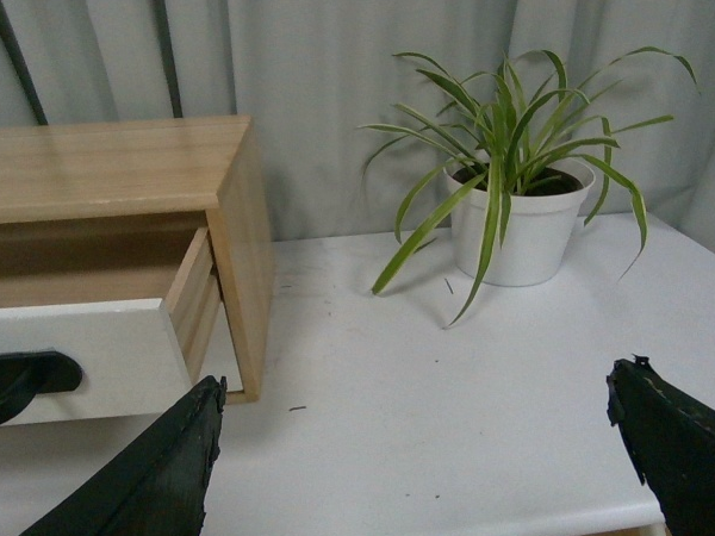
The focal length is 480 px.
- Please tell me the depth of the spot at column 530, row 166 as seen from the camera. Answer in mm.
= 564
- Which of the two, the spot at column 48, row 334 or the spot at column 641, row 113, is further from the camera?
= spot at column 641, row 113
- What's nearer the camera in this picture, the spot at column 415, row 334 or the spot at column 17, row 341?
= spot at column 17, row 341
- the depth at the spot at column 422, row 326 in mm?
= 541
